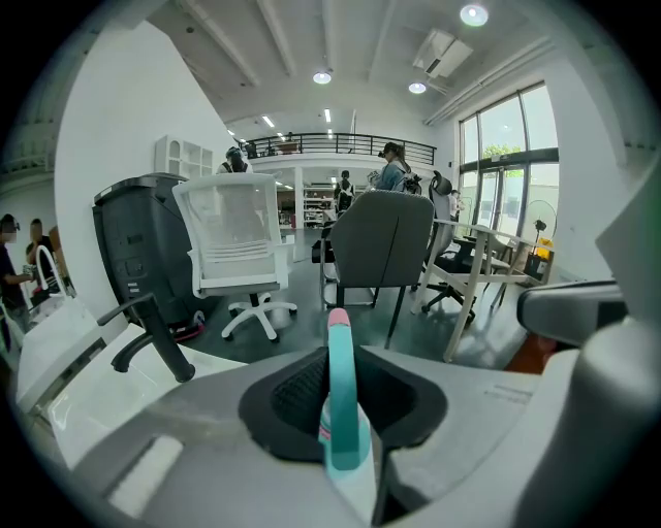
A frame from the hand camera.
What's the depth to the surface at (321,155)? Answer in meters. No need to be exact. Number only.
4.19

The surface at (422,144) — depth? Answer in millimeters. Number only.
3866

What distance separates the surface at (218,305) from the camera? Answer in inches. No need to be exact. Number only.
42

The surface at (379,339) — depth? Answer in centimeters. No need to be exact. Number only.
89

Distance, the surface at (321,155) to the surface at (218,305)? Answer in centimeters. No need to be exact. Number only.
492

